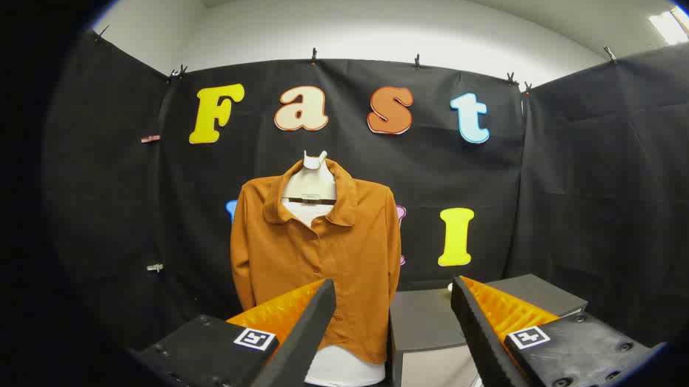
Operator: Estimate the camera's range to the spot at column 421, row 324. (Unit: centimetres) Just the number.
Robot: 48.4
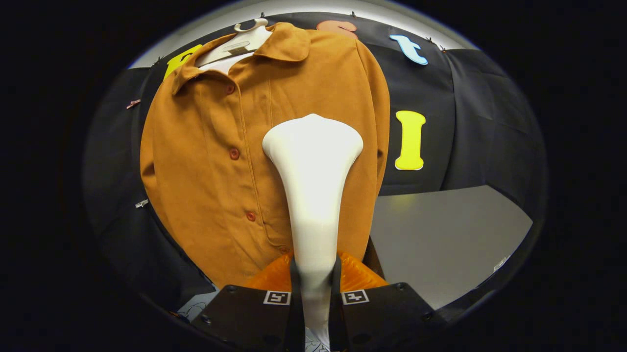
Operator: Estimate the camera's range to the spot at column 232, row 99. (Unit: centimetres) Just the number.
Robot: 15.3
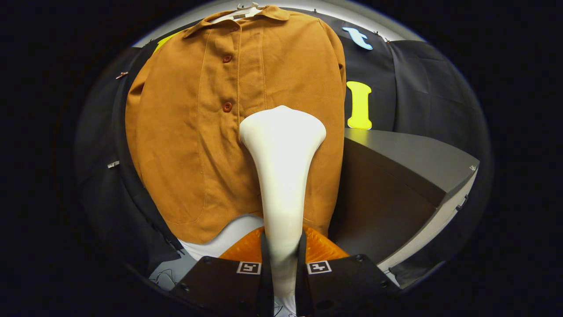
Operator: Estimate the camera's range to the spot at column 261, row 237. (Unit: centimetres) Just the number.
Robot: 10.8
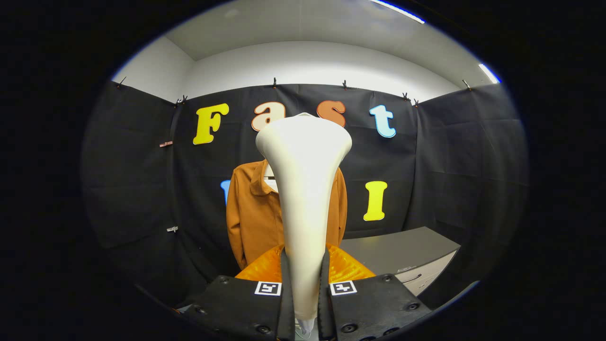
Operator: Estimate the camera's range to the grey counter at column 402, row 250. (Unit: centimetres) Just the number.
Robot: 46.5
